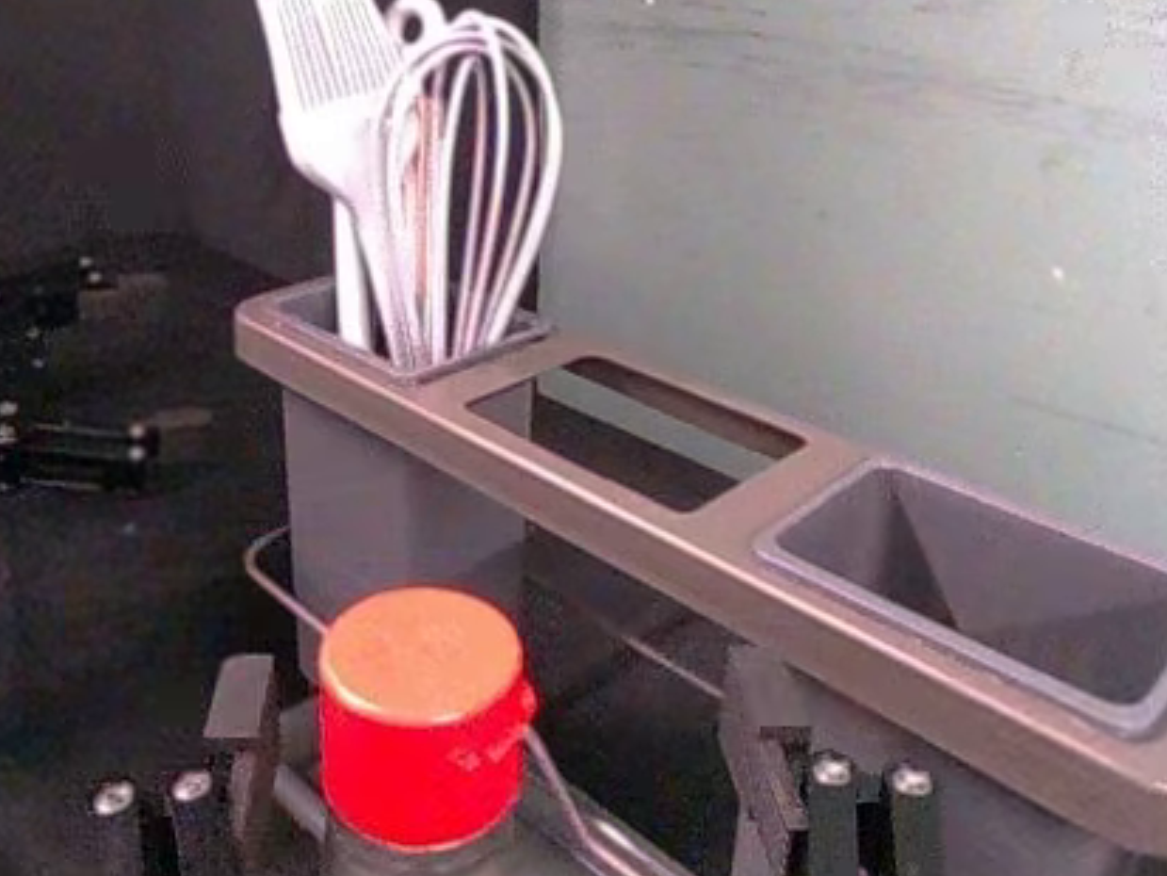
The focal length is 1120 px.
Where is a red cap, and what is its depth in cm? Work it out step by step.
Location: (422, 668)
Opposite edges: (428, 589), (428, 846)
Span in the image = 846 − 589 = 257 px
Actual span ≈ 3.4 cm
Distance from the camera = focal length × actual span ÷ span in the image = 1120 × 3.4 ÷ 257 = 14.8 cm
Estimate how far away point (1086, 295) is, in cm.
68.9
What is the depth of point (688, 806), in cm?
34.8
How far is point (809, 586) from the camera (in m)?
0.186
